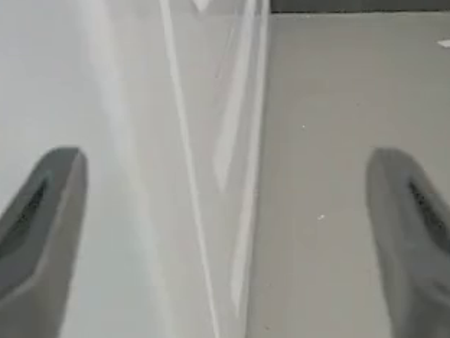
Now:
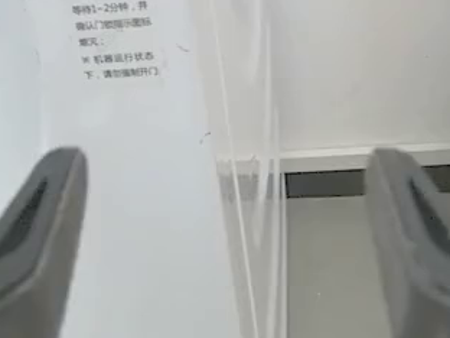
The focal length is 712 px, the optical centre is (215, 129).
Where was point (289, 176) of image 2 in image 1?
out of view
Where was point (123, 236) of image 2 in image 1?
out of view
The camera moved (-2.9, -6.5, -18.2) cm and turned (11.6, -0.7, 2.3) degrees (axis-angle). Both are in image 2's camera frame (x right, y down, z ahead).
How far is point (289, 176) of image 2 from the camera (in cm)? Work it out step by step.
Same point in image 1: out of view, so can't triangulate
Depth by eye ≈ 93.6 cm
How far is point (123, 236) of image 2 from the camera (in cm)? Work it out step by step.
Same point in image 1: out of view, so can't triangulate
Depth by eye ≈ 32.1 cm
